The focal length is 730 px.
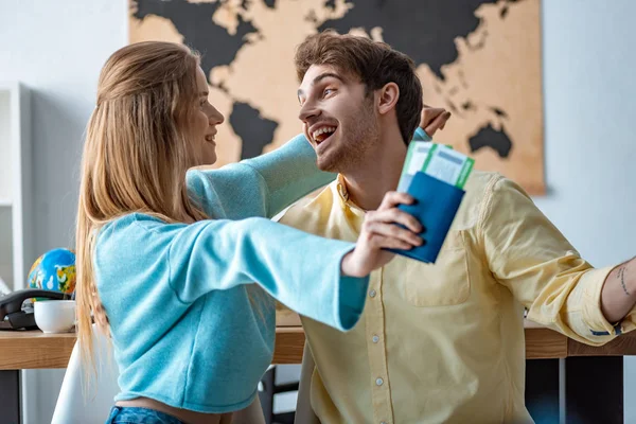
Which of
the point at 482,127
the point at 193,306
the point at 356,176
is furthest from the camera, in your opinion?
the point at 482,127

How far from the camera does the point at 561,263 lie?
4.30ft

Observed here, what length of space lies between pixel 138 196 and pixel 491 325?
73 cm

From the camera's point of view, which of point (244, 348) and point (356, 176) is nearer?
point (244, 348)

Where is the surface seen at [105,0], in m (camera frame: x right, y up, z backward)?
(-1.00, 0.99, -3.42)

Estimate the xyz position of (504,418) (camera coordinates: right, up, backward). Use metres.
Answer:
(0.37, -0.41, -1.44)

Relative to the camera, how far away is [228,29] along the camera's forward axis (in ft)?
11.1

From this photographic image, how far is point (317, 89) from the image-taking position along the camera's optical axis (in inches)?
63.4

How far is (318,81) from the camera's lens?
1.61 meters

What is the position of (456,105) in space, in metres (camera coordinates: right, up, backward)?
(0.64, 0.49, -3.35)

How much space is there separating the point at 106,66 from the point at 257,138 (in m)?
2.09

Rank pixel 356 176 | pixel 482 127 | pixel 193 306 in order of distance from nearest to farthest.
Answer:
pixel 193 306
pixel 356 176
pixel 482 127

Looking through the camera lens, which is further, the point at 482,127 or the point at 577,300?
the point at 482,127

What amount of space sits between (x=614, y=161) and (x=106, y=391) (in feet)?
8.56

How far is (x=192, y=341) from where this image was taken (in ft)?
3.77

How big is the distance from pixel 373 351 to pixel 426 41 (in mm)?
2232

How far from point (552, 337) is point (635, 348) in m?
0.18

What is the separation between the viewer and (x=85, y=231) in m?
1.22

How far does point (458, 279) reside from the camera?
144 centimetres

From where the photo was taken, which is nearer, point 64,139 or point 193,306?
point 193,306

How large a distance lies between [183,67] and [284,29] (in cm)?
220

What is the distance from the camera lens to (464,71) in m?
3.35

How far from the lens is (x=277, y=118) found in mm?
3369
